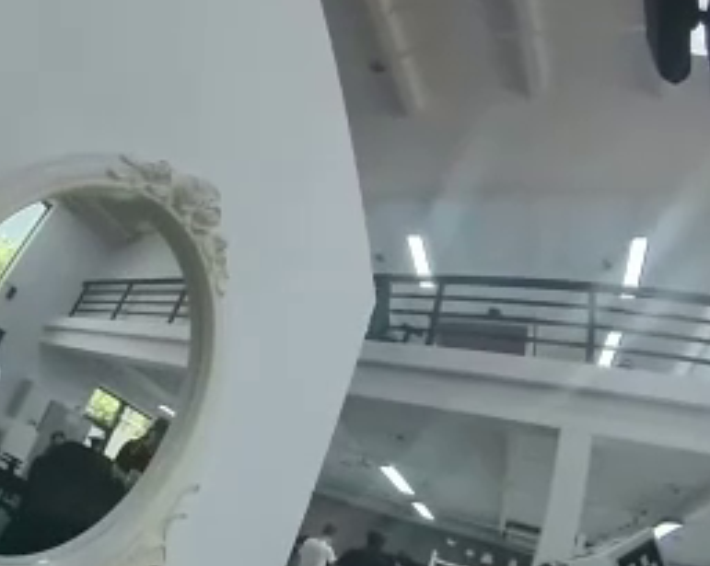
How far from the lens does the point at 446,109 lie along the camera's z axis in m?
5.495

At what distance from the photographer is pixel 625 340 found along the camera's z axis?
3.668m

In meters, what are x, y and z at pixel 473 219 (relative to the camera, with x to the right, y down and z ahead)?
(1.431, -0.781, 5.215)

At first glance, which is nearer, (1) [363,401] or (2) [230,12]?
(2) [230,12]

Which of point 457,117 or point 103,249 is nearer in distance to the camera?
point 103,249

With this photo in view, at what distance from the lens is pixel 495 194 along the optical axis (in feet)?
17.170

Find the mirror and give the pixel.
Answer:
[40, 401]

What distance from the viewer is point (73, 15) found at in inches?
19.30

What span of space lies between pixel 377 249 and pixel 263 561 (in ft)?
15.275

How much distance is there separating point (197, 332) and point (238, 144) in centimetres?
39.8

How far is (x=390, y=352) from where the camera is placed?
3.798m

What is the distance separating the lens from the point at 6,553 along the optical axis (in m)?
0.353

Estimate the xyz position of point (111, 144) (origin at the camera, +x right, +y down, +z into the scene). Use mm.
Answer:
(-340, -218, 547)

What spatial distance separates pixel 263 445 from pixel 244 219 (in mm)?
508

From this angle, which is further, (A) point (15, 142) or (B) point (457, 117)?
(B) point (457, 117)

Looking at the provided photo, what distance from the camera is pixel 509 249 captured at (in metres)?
4.980

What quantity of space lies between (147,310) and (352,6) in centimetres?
545.9

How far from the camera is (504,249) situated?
4.995 metres
